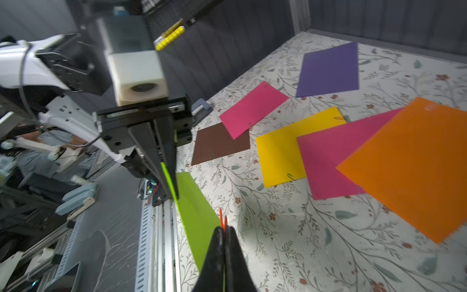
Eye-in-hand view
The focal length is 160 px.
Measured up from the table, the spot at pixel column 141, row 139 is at 275 millimeters.
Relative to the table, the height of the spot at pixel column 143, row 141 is 273 millimeters.
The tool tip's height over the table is 249 millimeters.
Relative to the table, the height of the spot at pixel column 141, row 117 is 285 millimeters.
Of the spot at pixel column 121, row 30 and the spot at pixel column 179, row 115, the spot at pixel column 179, row 115 is lower.
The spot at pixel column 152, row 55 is 324 millimeters above the table.
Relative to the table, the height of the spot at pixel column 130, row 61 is 330 millimeters.
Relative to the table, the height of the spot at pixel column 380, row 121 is 0 millimeters.
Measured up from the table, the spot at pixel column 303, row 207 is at 0 millimeters.
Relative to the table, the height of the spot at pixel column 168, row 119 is 267 millimeters.
